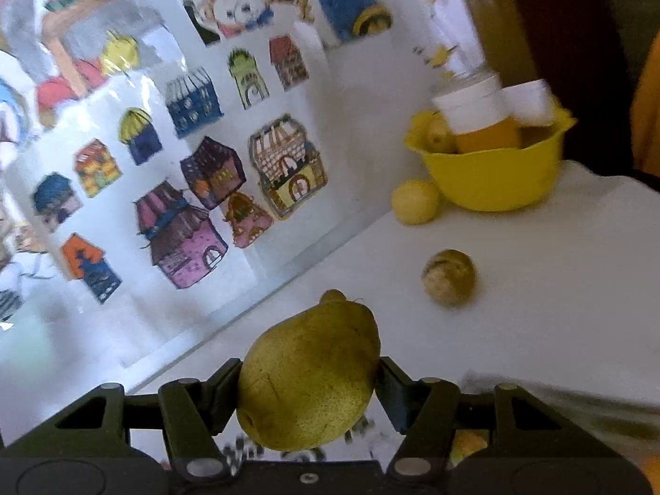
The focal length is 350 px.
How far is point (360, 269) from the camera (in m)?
0.399
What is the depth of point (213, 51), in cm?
29.0
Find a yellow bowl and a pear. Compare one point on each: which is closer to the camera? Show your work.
Yellow bowl: pixel (500, 179), depth: about 31.5 cm
Pear: pixel (309, 373), depth: about 11.2 cm
Compare the depths: 11.2 < 31.5
Closer: pear
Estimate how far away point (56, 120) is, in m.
0.243
